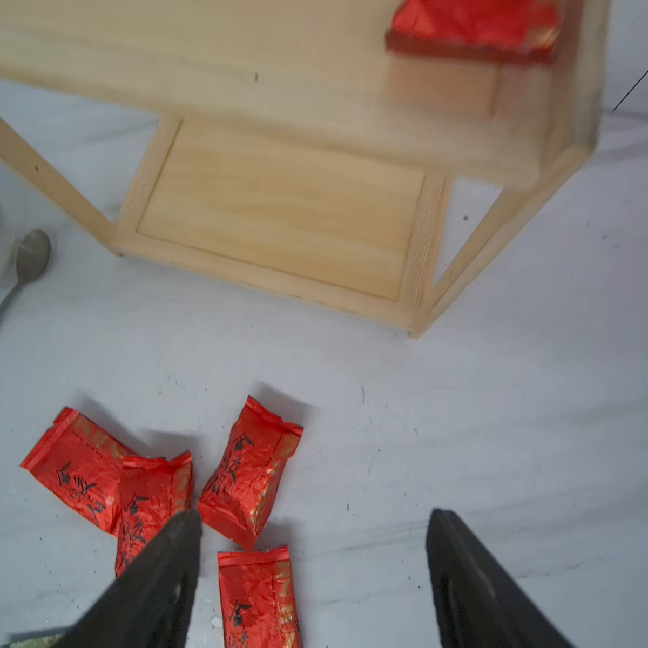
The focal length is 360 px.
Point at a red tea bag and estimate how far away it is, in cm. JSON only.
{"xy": [258, 599], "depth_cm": 26.6}
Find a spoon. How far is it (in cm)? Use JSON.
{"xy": [34, 248], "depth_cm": 37.0}
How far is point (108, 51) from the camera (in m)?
0.15
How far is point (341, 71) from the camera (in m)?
0.15
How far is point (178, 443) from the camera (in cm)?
31.9
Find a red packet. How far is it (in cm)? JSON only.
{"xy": [240, 491], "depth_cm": 28.3}
